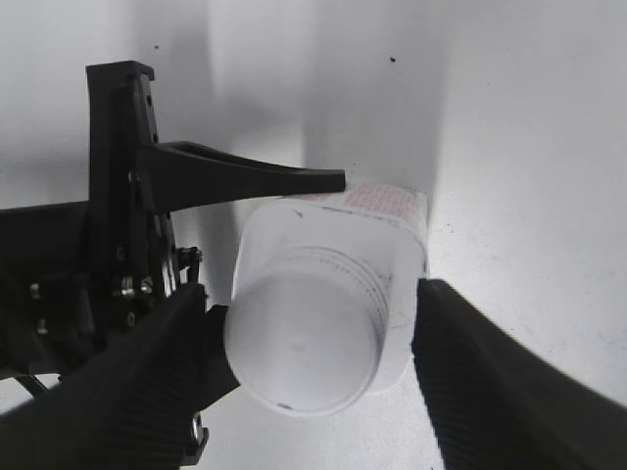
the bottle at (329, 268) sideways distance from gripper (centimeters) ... 0.5 to the right
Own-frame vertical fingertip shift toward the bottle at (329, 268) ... up
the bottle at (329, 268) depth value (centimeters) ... 11.5
